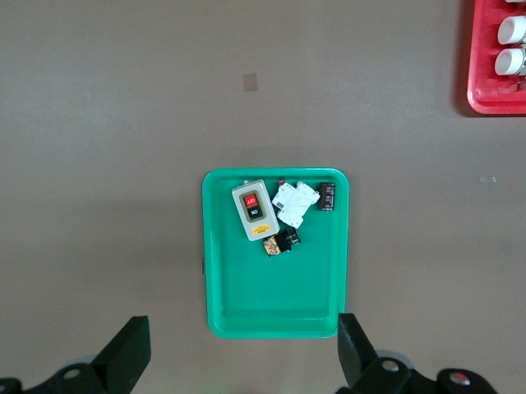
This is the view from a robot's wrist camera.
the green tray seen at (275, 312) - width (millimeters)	266
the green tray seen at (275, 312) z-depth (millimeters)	637
